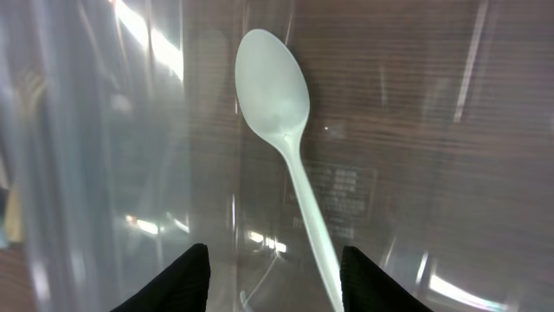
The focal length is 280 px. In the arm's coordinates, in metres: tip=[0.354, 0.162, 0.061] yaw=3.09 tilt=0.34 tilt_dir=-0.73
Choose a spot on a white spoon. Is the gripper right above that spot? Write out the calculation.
White spoon: pixel (272, 89)
Going straight down, the gripper lands at: (307, 192)
Gap right in the picture ~ -0.019 m
Gap up in the picture ~ 0.056 m
Picture right, in the arm's axes = (cos(yaw), sin(yaw)) = (cos(3.09), sin(3.09)) = (-0.999, 0.052)
Picture up, in the arm's axes = (-sin(yaw), cos(yaw)) = (-0.052, -0.999)
Move = gap right * picture right + gap up * picture up = -0.019 * (-0.999, 0.052) + 0.056 * (-0.052, -0.999) = (0.016, -0.057) m
Goal = tip + move = (0.354, 0.162) + (0.016, -0.057) = (0.370, 0.105) m
Length of the move = sqrt(0.016**2 + (-0.057)**2) = 0.059 m
Lined up (within 0.02 m)? 0.059 >= 0.02, so no
